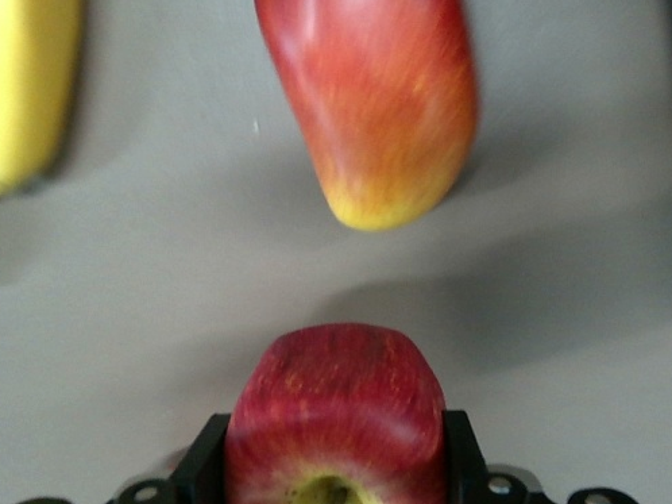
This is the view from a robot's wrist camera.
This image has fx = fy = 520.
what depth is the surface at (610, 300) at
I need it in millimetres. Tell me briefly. Approximately 219 mm.
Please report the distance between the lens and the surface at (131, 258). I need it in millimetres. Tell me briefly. Its depth is about 239 mm.
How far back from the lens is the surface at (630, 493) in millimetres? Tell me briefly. Roughly 254 mm.
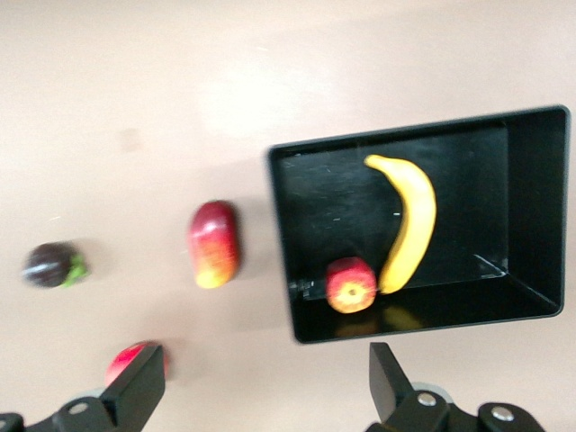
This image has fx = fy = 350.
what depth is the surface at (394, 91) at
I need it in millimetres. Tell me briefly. Approximately 449 mm.
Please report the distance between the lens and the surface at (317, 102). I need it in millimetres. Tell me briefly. Its depth is about 455 mm.
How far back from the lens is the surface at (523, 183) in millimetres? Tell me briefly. Roughly 439 mm.
